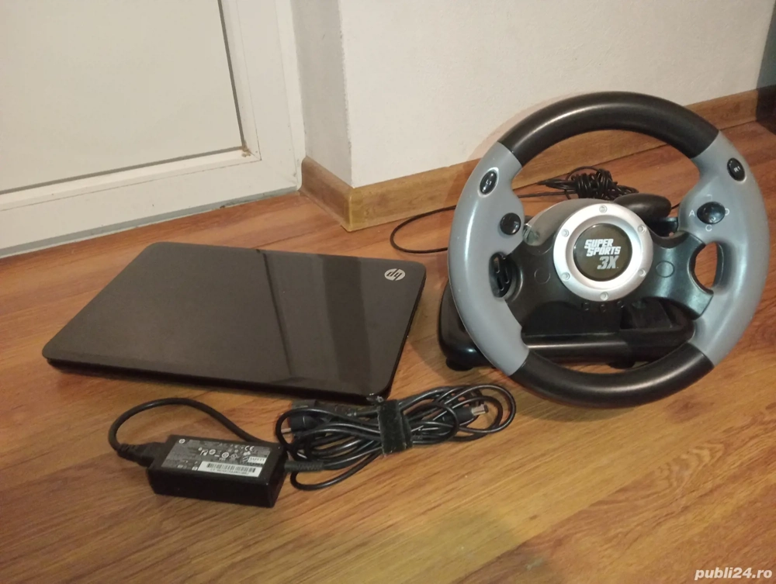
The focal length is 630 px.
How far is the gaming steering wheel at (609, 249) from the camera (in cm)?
53.2
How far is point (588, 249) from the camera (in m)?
0.482
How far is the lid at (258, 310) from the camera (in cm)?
73.1
